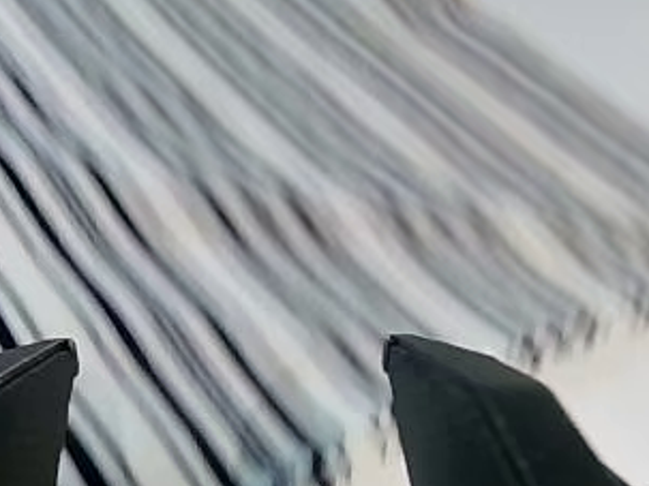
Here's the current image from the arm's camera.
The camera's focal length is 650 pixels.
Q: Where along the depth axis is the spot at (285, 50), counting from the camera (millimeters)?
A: 249 millimeters
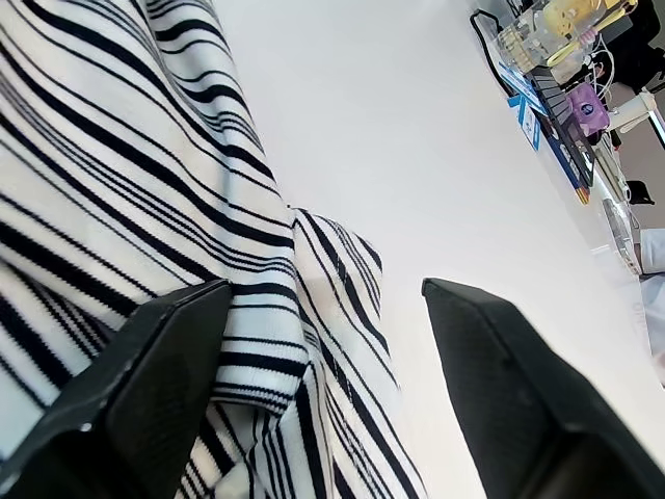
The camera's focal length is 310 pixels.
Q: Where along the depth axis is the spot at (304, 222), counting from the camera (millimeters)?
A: 122 millimeters
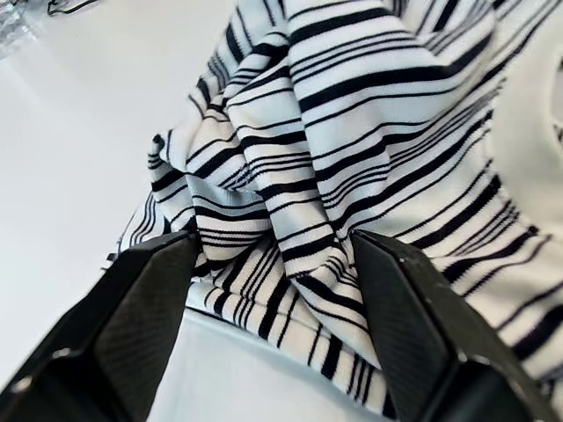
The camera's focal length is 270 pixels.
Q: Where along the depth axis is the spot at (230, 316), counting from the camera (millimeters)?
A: 103 millimeters
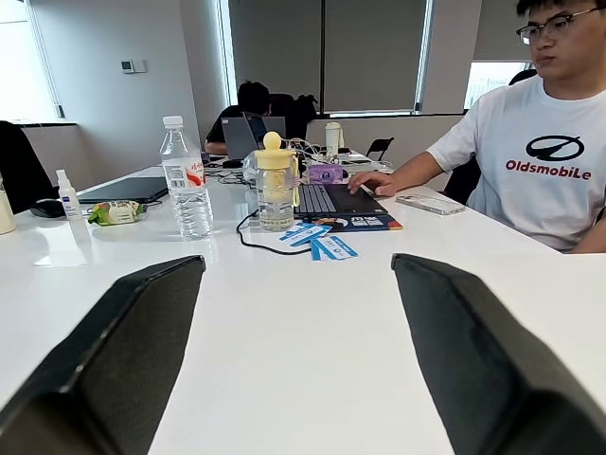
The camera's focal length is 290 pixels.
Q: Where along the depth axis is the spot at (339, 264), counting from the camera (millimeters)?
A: 494 millimeters
